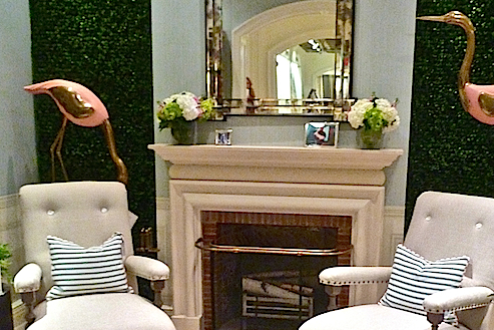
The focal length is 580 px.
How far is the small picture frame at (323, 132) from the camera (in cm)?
374.5
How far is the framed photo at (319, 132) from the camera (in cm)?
374.5
